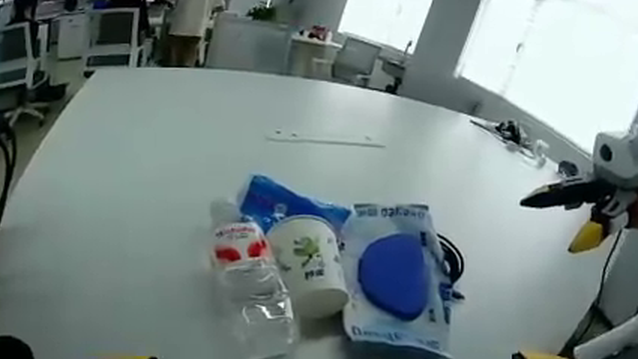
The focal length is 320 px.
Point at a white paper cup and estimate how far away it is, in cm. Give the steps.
Location: (303, 242)
Edge pixels: (294, 216), (330, 314)
Size in pixels = √((330 - 294)² + (314 - 216)²) = 104 px
Actual size ≈ 9.6 cm
Distance = focal length · actual size / size in pixels = 320 · 9.6 / 104 = 29.5 cm
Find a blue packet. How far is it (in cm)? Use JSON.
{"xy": [267, 202], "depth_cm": 38.4}
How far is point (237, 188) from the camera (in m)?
0.43
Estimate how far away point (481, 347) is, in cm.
30.8
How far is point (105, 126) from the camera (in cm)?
46.3
